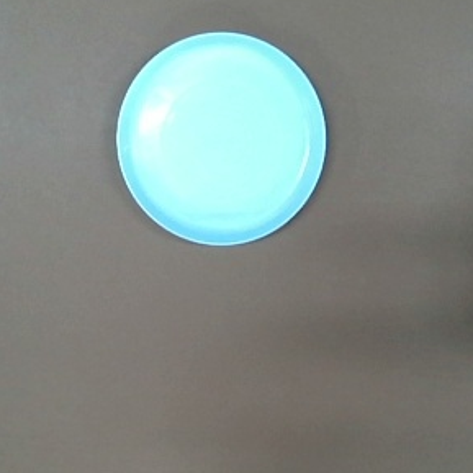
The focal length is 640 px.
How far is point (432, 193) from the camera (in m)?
0.594
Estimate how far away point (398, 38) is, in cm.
56.8
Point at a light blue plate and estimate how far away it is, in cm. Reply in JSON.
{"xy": [221, 121], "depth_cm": 57.4}
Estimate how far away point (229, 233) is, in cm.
58.8
